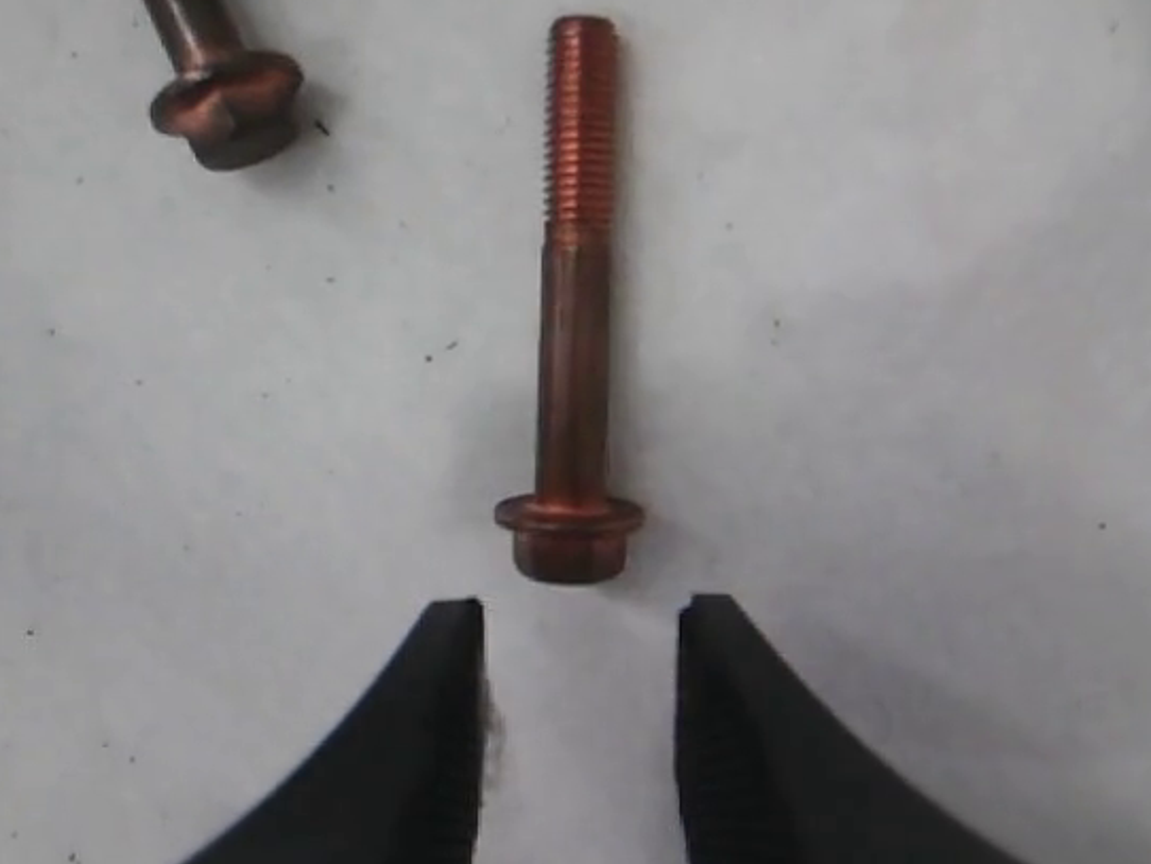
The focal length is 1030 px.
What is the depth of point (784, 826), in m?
0.075
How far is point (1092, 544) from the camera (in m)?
0.140
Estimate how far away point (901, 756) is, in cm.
14.8
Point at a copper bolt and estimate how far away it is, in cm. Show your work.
Pixel: (572, 529)
Endpoints: (569, 18), (569, 582)
Size in the image = 582 - 18 = 564 px
Actual size ~ 7.2 cm
Distance = focal length * actual size / size in the image = 1030 * 7.2 / 564 = 13.1 cm
